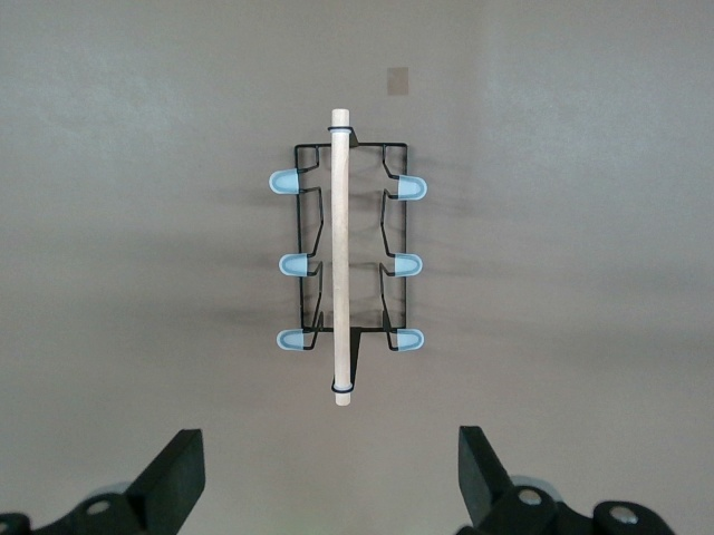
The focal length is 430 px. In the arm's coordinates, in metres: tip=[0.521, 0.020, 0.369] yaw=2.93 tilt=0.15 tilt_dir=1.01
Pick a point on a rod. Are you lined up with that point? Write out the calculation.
Rod: pixel (340, 116)
Spot straight below the gripper: (367, 254)
Offset right in the image ≈ -0.012 m
Offset up in the image ≈ 0.140 m
Image right, in the arm's axes = (cos(yaw), sin(yaw)) = (cos(2.93), sin(2.93)) = (-0.978, 0.210)
Image up, in the arm's axes = (-sin(yaw), cos(yaw)) = (-0.210, -0.978)
Move = offset right × image right + offset up × image up = -0.012 × (-0.978, 0.210) + 0.140 × (-0.210, -0.978) = (-0.018, -0.139) m
Target = tip + move = (0.521, 0.020) + (-0.018, -0.139) = (0.503, -0.119) m
Distance to move = √((-0.018)² + (-0.139)²) = 0.140 m
Lined up (within 0.02 m)? 0.140 ≥ 0.02, so no
